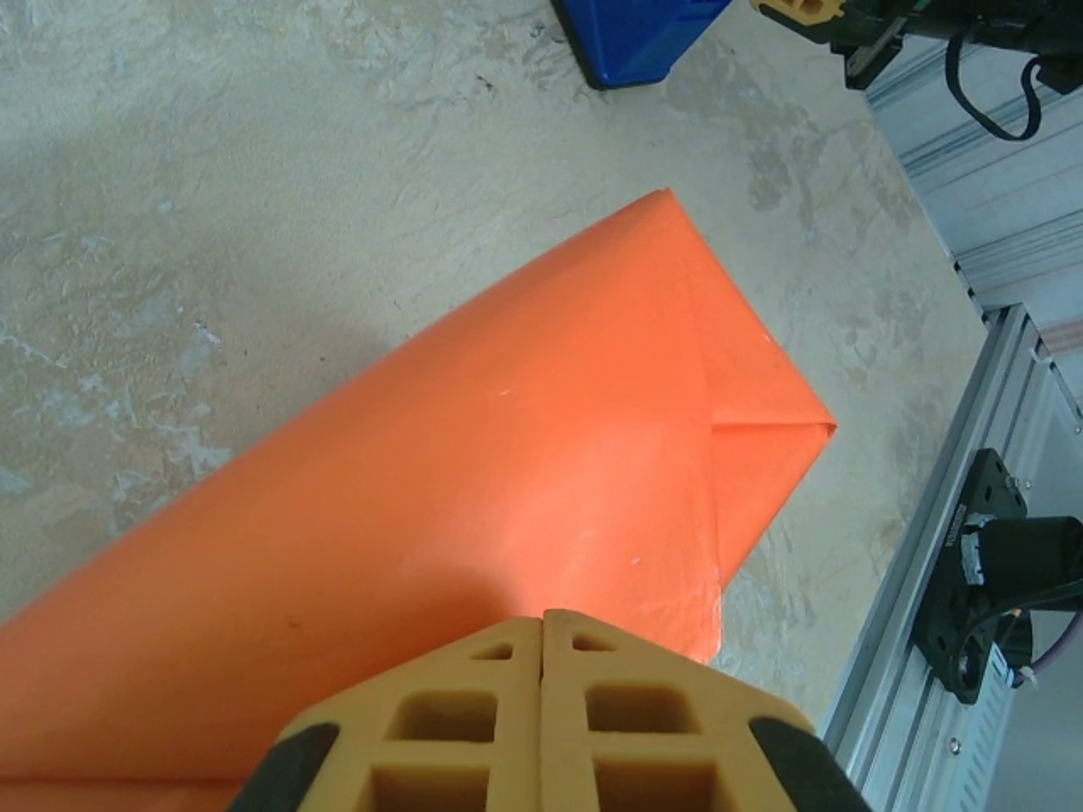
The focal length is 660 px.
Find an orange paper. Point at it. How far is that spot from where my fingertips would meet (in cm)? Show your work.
Where the fingertips would meet: at (540, 642), depth ≈ 9.4 cm
Orange paper: at (588, 440), depth ≈ 10.2 cm
Forward = object depth - fingertip depth = 10.2 - 9.4 = 0.8 cm
Right of the fingertips ≈ 0.7 cm
Down from the fingertips ≈ -2.8 cm
Distance = √(forward² + right² + down²) = √(0.8² + 0.7² + (-2.8)²) = 3.0 cm
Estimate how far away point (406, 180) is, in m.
0.281
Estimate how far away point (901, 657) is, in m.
0.409
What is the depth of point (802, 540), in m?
0.381
